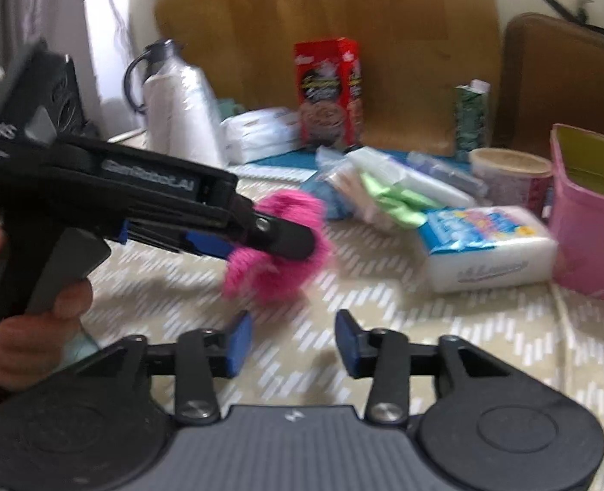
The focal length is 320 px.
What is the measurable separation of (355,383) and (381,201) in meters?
0.115

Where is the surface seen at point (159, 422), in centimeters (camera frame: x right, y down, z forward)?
(-2.7, 3.4, 5.0)

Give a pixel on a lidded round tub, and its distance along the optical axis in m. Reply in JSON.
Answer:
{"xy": [511, 172], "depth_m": 0.216}

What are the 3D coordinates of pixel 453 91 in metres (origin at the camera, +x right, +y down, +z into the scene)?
(0.248, -0.249, 0.439)

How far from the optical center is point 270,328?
0.572ft

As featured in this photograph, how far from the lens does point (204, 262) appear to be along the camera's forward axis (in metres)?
0.243

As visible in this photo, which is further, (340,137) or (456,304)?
(340,137)

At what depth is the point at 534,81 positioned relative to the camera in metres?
0.346

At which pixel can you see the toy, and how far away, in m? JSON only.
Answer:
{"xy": [276, 240], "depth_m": 0.118}

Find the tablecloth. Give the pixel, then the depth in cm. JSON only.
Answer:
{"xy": [494, 343], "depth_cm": 14.1}

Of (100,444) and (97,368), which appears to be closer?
(100,444)

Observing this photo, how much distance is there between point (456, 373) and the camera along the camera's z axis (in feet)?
0.222

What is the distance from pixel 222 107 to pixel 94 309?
0.513 metres

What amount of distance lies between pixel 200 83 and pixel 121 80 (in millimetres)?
588

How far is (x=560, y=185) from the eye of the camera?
6.07 inches

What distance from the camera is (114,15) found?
0.575 meters

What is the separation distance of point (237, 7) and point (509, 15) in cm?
51.5

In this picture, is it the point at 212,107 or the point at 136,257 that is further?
the point at 212,107

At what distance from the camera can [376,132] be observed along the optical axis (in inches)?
21.20

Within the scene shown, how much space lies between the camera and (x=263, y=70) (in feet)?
1.903
